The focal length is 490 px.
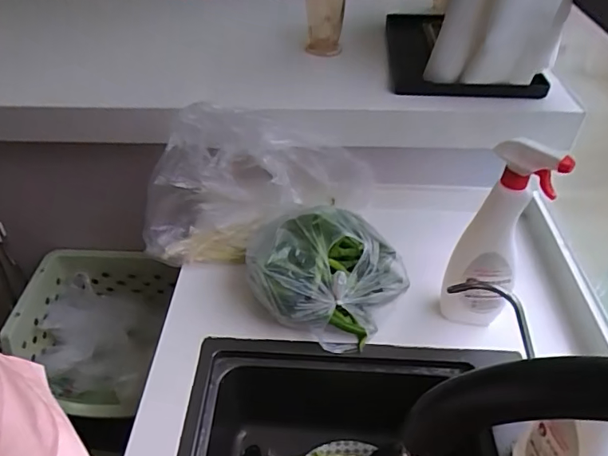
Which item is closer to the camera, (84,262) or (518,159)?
(518,159)

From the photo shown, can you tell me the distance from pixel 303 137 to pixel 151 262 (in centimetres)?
49.6

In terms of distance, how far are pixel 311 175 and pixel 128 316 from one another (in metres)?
0.560

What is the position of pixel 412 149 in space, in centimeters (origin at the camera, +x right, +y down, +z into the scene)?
(18.1, -13.2, 82.6)

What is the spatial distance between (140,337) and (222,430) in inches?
14.58

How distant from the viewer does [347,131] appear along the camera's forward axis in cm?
78.9

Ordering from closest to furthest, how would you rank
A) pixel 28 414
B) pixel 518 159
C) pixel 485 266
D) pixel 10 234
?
1. pixel 28 414
2. pixel 518 159
3. pixel 485 266
4. pixel 10 234

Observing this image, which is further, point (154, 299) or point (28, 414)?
point (154, 299)

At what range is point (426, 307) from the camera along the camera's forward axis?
0.789 m

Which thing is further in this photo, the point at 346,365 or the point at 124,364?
the point at 124,364

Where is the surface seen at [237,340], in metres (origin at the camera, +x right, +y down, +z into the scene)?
(-0.099, 0.167, 0.717)

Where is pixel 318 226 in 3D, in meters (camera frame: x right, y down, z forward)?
(0.021, -0.002, 0.705)

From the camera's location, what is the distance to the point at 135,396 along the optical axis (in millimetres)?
931

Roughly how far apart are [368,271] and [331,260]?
56 millimetres

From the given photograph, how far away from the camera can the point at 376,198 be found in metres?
0.921

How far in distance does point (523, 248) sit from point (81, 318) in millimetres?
951

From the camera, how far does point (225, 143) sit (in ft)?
2.368

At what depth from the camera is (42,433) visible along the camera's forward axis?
0.929 feet

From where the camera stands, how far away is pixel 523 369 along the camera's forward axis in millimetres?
234

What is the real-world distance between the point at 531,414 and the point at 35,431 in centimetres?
26.6

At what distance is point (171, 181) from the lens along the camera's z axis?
713 millimetres

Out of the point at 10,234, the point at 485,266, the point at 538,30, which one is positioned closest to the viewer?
the point at 485,266

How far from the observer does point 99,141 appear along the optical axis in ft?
2.621
